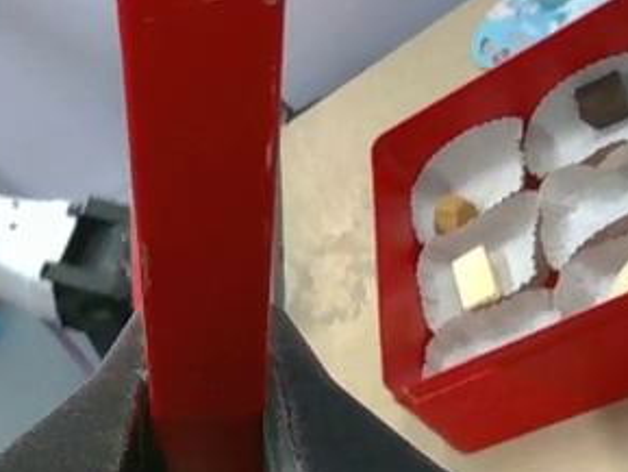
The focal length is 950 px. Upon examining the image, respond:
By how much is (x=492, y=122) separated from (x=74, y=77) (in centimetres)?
42.4

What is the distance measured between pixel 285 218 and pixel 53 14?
0.280 metres

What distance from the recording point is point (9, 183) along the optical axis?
36.73 inches

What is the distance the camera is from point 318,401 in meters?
0.101

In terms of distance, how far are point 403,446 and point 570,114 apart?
0.511m

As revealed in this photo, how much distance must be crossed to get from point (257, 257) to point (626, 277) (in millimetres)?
415

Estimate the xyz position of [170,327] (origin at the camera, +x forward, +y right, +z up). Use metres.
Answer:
(0.089, -0.014, -0.009)

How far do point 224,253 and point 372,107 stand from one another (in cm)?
66.9

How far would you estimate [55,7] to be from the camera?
2.614ft

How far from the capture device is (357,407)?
100 millimetres

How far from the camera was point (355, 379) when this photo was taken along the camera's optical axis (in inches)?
22.83

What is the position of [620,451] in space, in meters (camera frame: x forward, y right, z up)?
(0.442, 0.137, -0.097)

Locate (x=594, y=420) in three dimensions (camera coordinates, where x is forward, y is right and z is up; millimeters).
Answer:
(460, 131, -87)

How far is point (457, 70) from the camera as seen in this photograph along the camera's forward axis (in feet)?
2.292

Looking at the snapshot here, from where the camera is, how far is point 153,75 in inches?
2.84

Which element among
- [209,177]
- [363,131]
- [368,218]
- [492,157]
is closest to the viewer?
[209,177]

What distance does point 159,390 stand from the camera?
0.310 ft

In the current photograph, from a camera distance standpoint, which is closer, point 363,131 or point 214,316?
point 214,316

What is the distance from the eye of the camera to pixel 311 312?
0.645m

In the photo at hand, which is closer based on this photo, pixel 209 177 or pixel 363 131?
pixel 209 177

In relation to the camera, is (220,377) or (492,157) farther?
(492,157)

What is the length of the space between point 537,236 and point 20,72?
52.4 centimetres

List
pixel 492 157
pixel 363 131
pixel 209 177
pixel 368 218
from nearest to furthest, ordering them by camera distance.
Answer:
pixel 209 177, pixel 492 157, pixel 368 218, pixel 363 131
